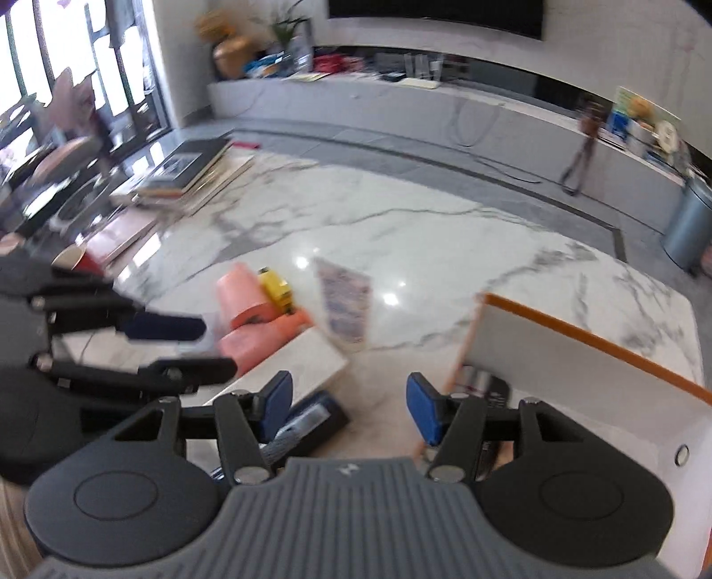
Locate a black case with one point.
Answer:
(485, 392)

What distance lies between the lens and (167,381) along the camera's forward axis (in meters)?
0.125

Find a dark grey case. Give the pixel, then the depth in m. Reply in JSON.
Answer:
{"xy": [312, 418], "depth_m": 0.272}

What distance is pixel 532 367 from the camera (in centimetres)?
27.0

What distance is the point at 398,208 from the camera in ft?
1.701

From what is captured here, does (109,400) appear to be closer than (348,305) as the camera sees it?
Yes

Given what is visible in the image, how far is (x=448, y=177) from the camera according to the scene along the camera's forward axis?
135.3cm

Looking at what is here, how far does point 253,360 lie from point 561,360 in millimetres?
284

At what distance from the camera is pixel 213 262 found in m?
0.457

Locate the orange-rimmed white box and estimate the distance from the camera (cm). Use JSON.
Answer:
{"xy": [596, 343], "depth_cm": 21.2}

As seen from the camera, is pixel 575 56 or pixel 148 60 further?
pixel 148 60

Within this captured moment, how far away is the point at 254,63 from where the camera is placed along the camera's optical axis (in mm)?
1787

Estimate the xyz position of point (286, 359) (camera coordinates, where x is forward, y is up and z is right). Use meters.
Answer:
(0.315, -0.057, -0.062)

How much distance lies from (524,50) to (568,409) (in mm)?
1712

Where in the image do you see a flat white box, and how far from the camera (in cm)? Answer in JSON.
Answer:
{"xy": [303, 361], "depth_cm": 31.4}

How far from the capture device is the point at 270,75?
1772mm

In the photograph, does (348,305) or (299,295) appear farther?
(299,295)

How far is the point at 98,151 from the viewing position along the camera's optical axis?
126.4 cm

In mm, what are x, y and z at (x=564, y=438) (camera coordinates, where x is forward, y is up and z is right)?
(67, -35, 55)

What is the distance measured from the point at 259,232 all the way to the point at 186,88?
2453 millimetres

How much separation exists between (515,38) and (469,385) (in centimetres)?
173.4
